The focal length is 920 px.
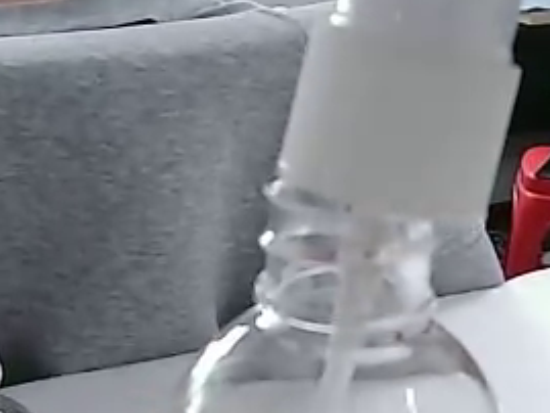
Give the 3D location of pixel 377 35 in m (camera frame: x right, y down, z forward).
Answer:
(0.010, -0.017, 0.094)

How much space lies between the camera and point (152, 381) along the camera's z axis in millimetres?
522

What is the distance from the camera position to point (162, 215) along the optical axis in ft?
1.717

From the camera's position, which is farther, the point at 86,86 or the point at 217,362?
the point at 86,86

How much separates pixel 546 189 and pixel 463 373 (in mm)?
1603

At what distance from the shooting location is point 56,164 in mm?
490

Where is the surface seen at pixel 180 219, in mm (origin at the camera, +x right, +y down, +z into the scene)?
(-54, 8, 529)

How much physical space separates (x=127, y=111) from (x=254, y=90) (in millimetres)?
72

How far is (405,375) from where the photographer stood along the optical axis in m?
0.103

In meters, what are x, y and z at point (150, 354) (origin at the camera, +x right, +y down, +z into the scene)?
(-0.075, 0.088, 0.546)

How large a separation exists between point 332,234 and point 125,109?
0.405 metres

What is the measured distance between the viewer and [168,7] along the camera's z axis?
0.612m

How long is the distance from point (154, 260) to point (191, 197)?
4.3cm

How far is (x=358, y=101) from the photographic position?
0.095 meters

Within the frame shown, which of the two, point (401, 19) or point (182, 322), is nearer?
point (401, 19)

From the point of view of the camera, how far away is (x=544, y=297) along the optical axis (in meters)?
0.621

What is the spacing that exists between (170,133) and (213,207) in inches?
2.11

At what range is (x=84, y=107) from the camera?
483mm

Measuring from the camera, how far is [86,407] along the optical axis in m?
0.494

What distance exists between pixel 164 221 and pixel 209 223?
2.8cm
